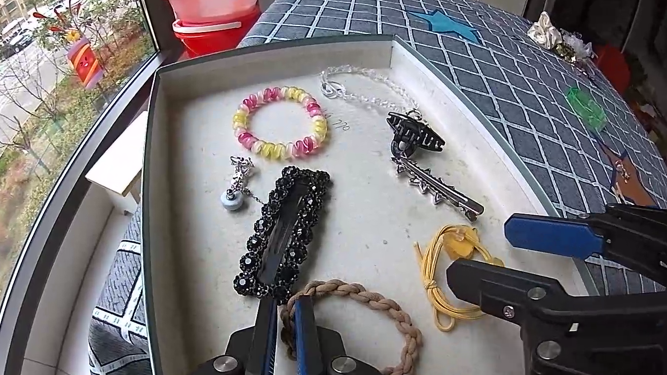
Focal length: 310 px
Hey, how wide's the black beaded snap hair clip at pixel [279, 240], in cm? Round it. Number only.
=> 3
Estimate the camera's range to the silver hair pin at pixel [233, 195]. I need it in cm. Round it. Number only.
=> 16
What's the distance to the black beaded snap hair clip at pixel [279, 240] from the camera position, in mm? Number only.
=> 144
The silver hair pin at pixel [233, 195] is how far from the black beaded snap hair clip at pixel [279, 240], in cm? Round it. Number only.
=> 4
